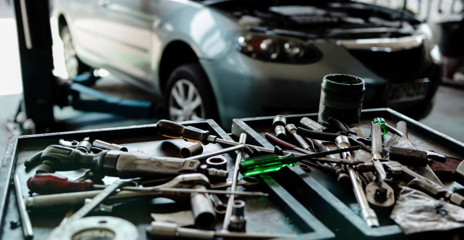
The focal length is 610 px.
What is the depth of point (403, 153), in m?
1.029
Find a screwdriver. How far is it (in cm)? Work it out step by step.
Location: (200, 136)
Edge pixels: (156, 126), (301, 154)
Apparent span = sqrt((301 - 156)^2 + (154 - 126)^2) = 148 px
True span ≈ 27.5 cm
Depth = focal length * true span / apparent span = 610 * 27.5 / 148 = 113.3 cm
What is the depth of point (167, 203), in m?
0.926
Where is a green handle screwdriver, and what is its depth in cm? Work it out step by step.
Location: (288, 161)
Edge pixels: (240, 167), (359, 148)
Apparent span = sqrt((359 - 240)^2 + (167 - 148)^2) = 121 px
True span ≈ 19.6 cm
Depth = focal length * true span / apparent span = 610 * 19.6 / 121 = 98.8 cm
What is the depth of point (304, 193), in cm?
99.0
